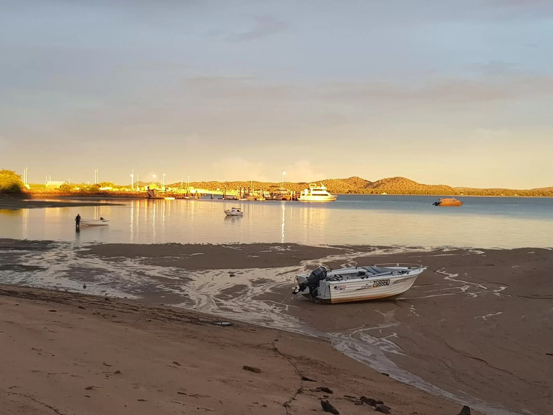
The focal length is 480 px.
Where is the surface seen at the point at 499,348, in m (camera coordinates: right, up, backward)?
(5.62, -3.56, -12.11)

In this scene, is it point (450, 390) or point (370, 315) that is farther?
point (370, 315)

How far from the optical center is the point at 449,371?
10.6 metres

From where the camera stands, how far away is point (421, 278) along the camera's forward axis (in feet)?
71.9

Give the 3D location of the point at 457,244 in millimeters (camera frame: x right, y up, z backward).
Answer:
(13758, -2838, -36599)

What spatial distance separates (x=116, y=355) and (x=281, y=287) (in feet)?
40.6

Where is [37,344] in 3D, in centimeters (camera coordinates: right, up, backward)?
(-404, -233, -809)

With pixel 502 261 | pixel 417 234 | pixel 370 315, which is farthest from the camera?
pixel 417 234

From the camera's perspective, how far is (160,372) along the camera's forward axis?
24.7ft

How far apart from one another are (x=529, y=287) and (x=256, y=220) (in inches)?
1977

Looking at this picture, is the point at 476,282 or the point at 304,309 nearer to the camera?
the point at 304,309

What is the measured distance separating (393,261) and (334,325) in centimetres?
1413

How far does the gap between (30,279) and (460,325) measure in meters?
16.6

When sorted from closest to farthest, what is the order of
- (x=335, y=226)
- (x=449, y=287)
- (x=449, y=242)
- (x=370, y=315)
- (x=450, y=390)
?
(x=450, y=390) < (x=370, y=315) < (x=449, y=287) < (x=449, y=242) < (x=335, y=226)

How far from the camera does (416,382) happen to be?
975 centimetres

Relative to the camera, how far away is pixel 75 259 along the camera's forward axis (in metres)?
26.2

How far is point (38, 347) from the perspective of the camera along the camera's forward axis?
26.0 ft

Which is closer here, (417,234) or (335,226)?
(417,234)

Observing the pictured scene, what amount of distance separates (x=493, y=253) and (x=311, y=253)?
11.7m

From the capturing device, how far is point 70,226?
47614mm

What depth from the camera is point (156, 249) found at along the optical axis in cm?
3179

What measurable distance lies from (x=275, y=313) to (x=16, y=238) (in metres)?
27.4

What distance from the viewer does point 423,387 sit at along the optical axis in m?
9.45
